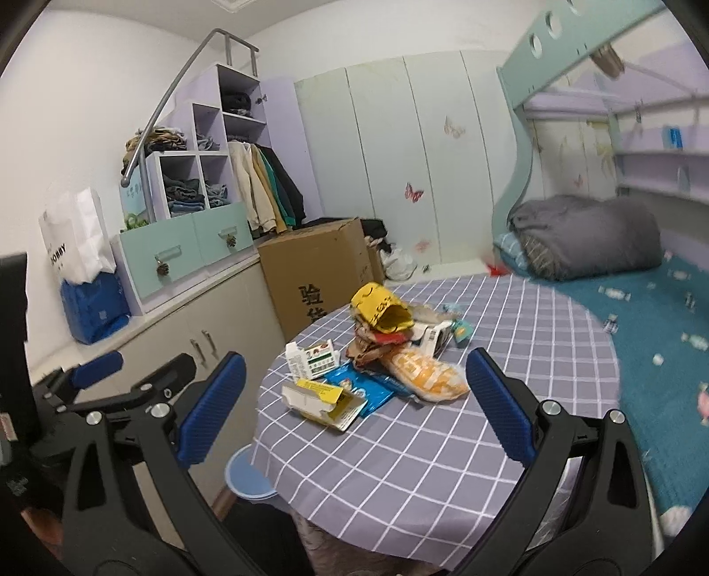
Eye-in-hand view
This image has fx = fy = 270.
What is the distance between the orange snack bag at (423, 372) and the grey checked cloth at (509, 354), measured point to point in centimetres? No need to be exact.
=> Estimated: 14 cm.
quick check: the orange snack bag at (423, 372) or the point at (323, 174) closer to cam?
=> The nearer one is the orange snack bag at (423, 372).
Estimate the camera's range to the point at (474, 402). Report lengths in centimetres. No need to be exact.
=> Approximately 28 cm.
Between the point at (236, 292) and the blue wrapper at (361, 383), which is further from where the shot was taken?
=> The point at (236, 292) is further.
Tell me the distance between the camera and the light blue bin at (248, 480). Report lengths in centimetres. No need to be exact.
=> It's roughly 72 cm from the lens.
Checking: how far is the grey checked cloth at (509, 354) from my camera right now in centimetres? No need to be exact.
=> Its depth is about 34 cm.
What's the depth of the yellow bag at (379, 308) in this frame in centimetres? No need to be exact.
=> 37 cm from the camera.
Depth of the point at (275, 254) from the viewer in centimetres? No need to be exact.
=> Around 124 cm.
